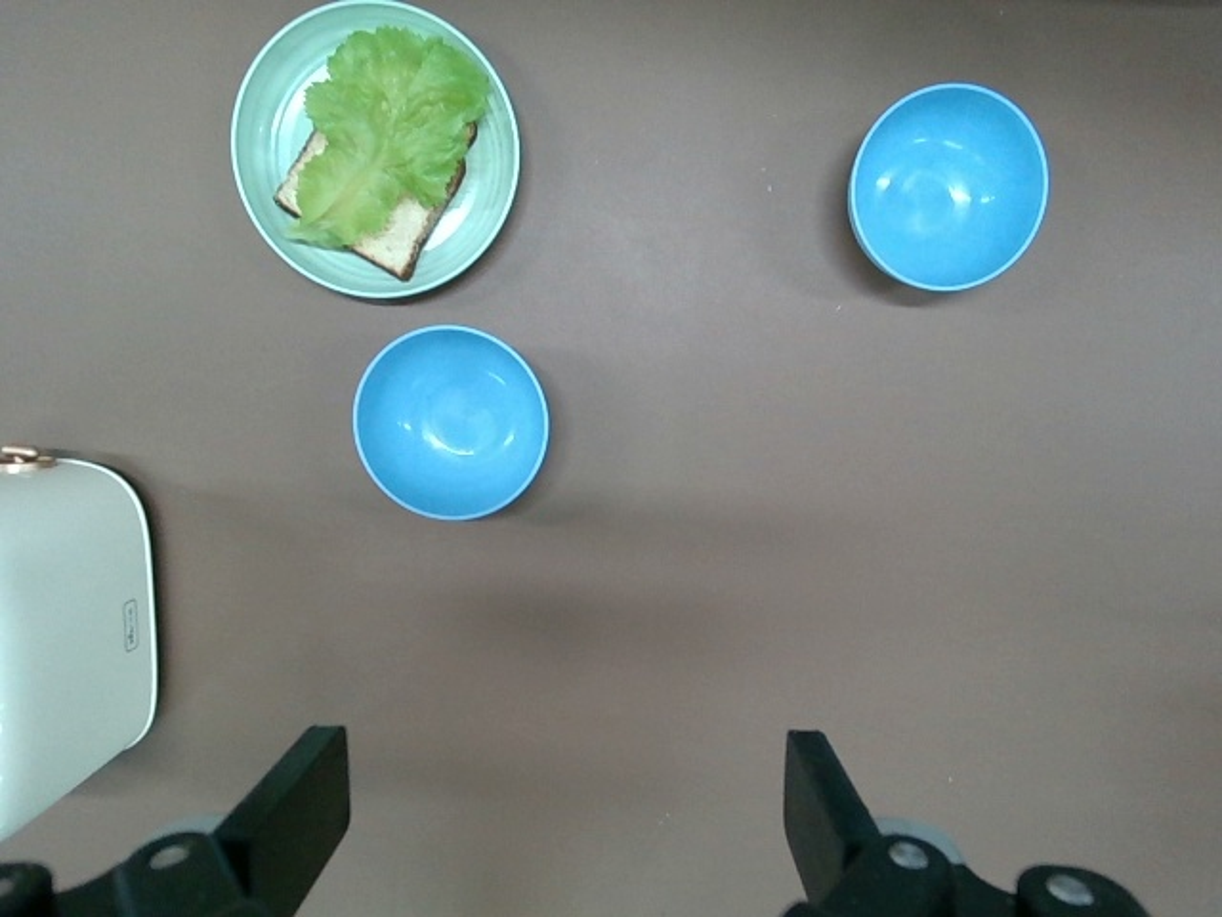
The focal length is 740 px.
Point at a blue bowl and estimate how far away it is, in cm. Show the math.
Position in the image: (948, 186)
Opposite edges: (949, 85), (949, 289)
Apparent size = 289 - 85 = 204 px
True size ~ 13.5 cm
Depth = focal length * true size / apparent size = 740 * 13.5 / 204 = 49.0 cm
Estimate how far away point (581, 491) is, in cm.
57.2
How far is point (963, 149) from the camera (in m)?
0.524
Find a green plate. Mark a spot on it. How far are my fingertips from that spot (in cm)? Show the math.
Where the fingertips would meet: pixel (570, 746), depth ~ 16.4 cm
Green plate: pixel (273, 125), depth ~ 52.3 cm
Forward = object depth - fingertip depth = 52.3 - 16.4 = 35.9 cm
Right of the fingertips ~ -23.4 cm
Down from the fingertips ~ -30.5 cm
Distance = sqrt(forward**2 + right**2 + down**2) = sqrt(35.9**2 + (-23.4)**2 + (-30.5)**2) = 52.6 cm
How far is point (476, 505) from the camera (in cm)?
53.4
